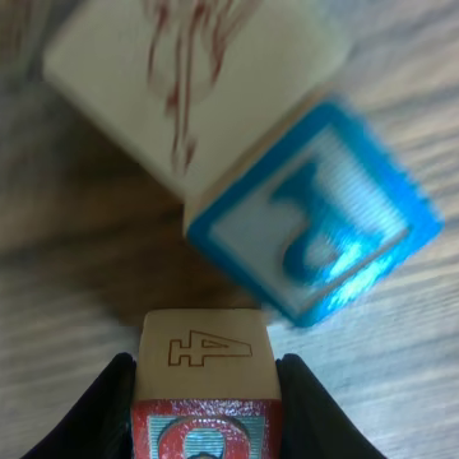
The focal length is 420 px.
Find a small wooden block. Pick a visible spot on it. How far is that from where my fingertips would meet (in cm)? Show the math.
Where the fingertips would meet: at (198, 377), depth ≈ 9.5 cm
Small wooden block: at (207, 406), depth ≈ 7.5 cm
Forward = object depth - fingertip depth = 7.5 - 9.5 = -2.0 cm
Right of the fingertips ≈ 0.2 cm
Down from the fingertips ≈ -0.2 cm
Straight-line distance = √(forward² + right² + down²) = √((-2.0)² + 0.2² + (-0.2)²) = 2.0 cm
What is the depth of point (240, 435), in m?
0.077
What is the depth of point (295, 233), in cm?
6.4
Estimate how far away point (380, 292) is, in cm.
10.5
